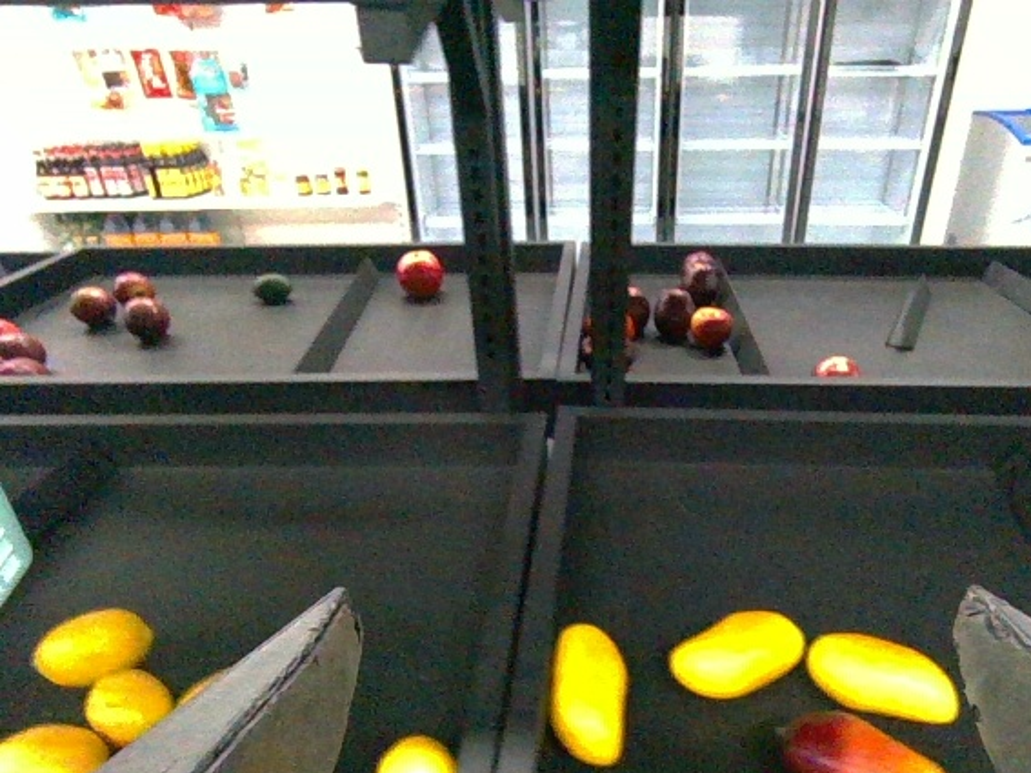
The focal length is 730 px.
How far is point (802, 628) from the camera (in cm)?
70.3
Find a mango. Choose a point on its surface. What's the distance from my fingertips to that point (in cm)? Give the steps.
Where the fingertips would meet: at (639, 608), depth ≈ 10.0 cm
Mango: at (746, 650), depth ≈ 62.4 cm
Ahead = object depth - fingertip depth = 62.4 - 10.0 = 52.4 cm
Right of the fingertips ≈ 13.3 cm
Down from the fingertips ≈ 15.4 cm
Distance = √(ahead² + right² + down²) = √(52.4² + 13.3² + 15.4²) = 56.2 cm
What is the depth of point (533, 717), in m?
0.54
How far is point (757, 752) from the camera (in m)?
0.58
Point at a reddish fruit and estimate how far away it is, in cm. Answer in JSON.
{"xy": [839, 755], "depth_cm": 52.4}
